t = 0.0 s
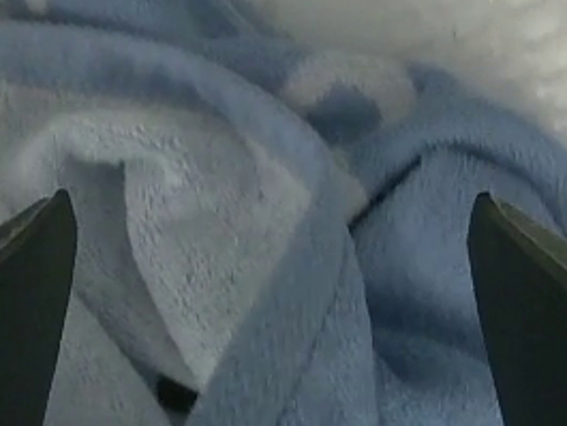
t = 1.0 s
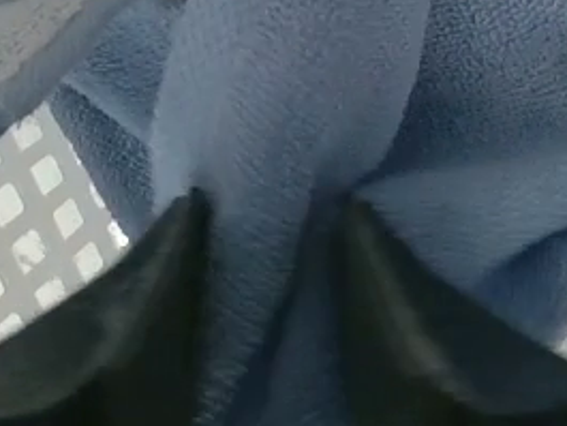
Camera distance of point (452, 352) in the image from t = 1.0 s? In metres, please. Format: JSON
{"estimate_m": 0.084}
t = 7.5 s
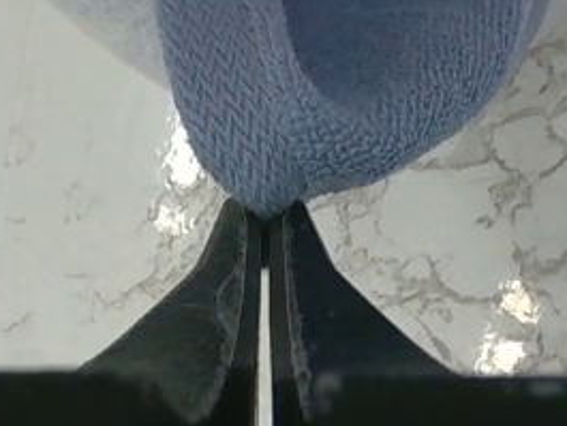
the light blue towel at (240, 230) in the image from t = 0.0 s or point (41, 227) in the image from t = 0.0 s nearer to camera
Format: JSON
{"estimate": "point (41, 227) in the image from t = 0.0 s"}
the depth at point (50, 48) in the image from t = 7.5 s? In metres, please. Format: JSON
{"estimate_m": 0.238}
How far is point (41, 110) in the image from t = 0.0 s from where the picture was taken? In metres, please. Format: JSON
{"estimate_m": 0.191}
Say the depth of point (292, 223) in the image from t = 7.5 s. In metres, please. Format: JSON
{"estimate_m": 0.130}
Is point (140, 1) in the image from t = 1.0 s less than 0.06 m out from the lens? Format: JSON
{"estimate": false}
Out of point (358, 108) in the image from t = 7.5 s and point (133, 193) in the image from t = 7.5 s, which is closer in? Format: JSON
{"estimate": "point (358, 108) in the image from t = 7.5 s"}
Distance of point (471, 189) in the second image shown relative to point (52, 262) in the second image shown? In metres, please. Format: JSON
{"estimate_m": 0.142}
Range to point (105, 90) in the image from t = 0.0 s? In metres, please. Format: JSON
{"estimate_m": 0.193}
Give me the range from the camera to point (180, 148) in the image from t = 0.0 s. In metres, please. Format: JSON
{"estimate_m": 0.187}
